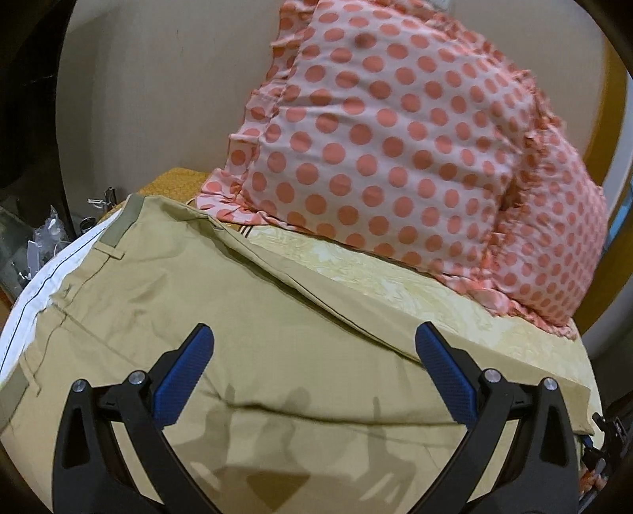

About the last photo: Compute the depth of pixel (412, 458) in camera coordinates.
14.5 cm.
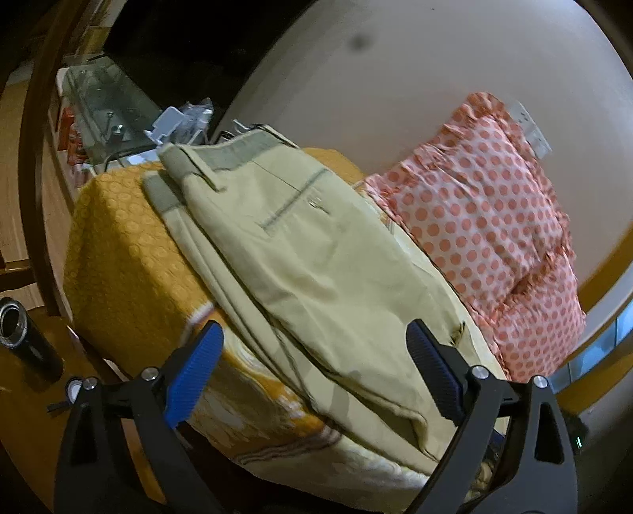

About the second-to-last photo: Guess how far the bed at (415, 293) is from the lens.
31.5 cm.
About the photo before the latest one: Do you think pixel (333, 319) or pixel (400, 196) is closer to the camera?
Pixel (333, 319).
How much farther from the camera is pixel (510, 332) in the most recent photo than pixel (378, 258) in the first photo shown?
16.1 cm.
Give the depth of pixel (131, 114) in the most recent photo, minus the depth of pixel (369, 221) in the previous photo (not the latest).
12.6 cm.
